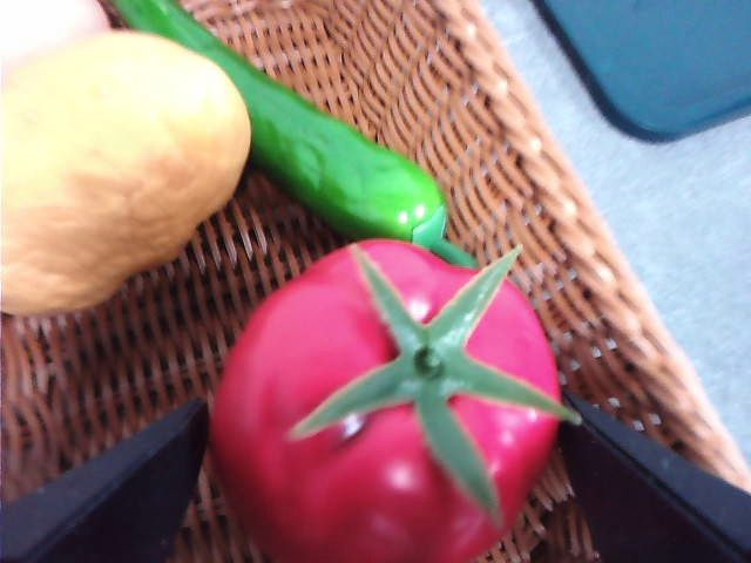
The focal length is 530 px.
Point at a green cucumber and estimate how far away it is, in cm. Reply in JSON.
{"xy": [317, 160], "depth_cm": 17.5}
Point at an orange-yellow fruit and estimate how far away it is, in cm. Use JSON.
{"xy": [106, 164], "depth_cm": 14.0}
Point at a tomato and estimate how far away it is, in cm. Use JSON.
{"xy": [383, 411], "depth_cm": 9.9}
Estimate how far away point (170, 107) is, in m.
0.146
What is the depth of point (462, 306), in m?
0.107
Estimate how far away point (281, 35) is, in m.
0.230
